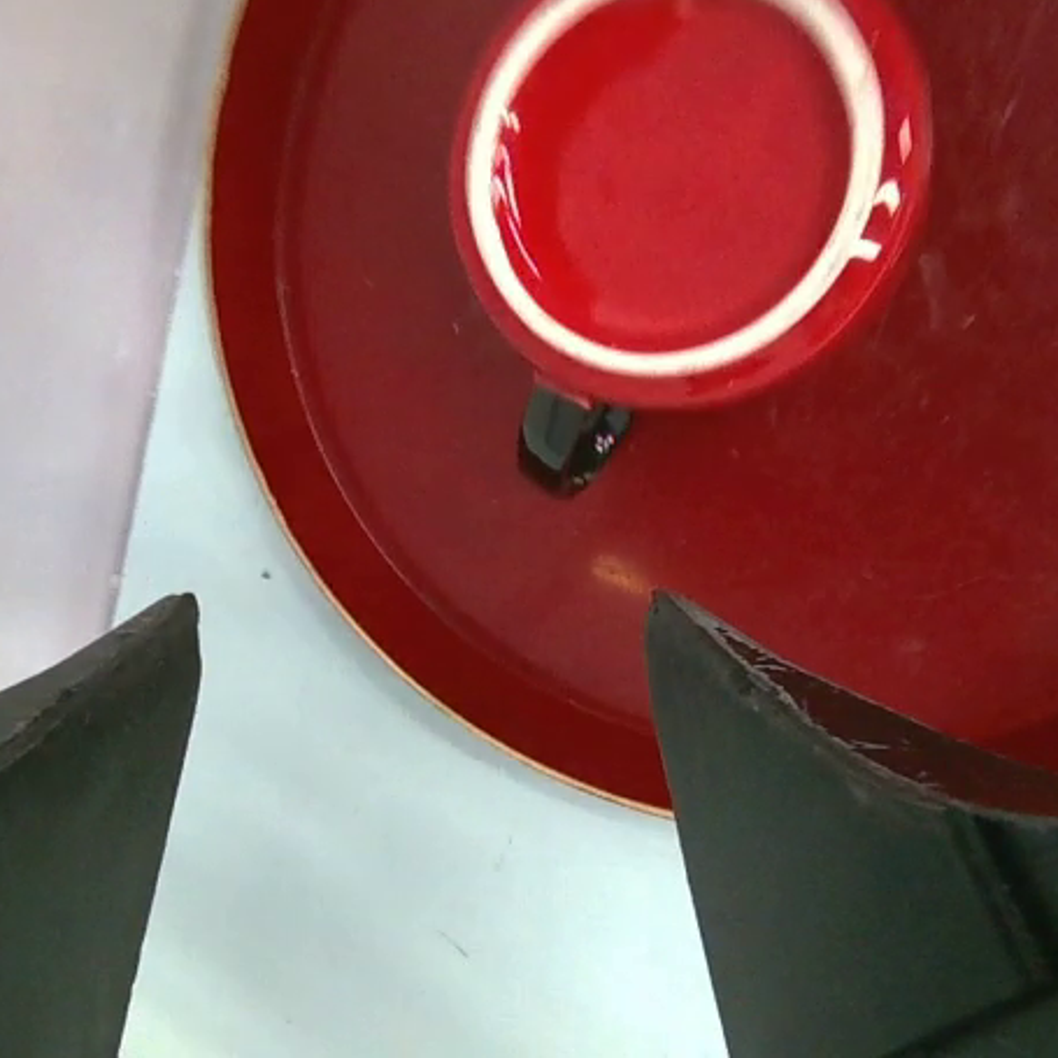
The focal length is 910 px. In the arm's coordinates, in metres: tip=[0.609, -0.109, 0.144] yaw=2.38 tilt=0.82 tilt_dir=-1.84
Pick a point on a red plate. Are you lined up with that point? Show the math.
Red plate: pixel (933, 517)
Where the gripper would land if lowered vertically: (627, 498)
Offset right in the picture ≈ 0.077 m
Offset up in the picture ≈ 0.000 m
Picture right, in the arm's axes = (cos(yaw), sin(yaw)) = (cos(2.38), sin(2.38)) = (-0.724, 0.690)
Picture up, in the arm's axes = (-sin(yaw), cos(yaw)) = (-0.690, -0.724)
Move = offset right × picture right + offset up × picture up = 0.077 × (-0.724, 0.690) + 0.000 × (-0.690, -0.724) = (-0.056, 0.053) m
New position = tip + move = (0.609, -0.109) + (-0.056, 0.053) = (0.553, -0.056) m
Distance to move = √((-0.056)² + 0.053²) = 0.077 m
Lined up (within 0.02 m)? 0.077 ≥ 0.02, so no
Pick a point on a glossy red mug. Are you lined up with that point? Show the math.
Glossy red mug: pixel (691, 156)
Where the gripper would land if lowered vertically: (627, 498)
Offset right in the picture ≈ 0.034 m
Offset up in the picture ≈ 0.074 m
Picture right, in the arm's axes = (cos(yaw), sin(yaw)) = (cos(2.38), sin(2.38)) = (-0.724, 0.690)
Picture up, in the arm's axes = (-sin(yaw), cos(yaw)) = (-0.690, -0.724)
Move = offset right × picture right + offset up × picture up = 0.034 × (-0.724, 0.690) + 0.074 × (-0.690, -0.724) = (-0.076, -0.030) m
New position = tip + move = (0.609, -0.109) + (-0.076, -0.030) = (0.533, -0.139) m
Distance to move = √((-0.076)² + (-0.030)²) = 0.082 m
Lined up (within 0.02 m)? 0.082 ≥ 0.02, so no
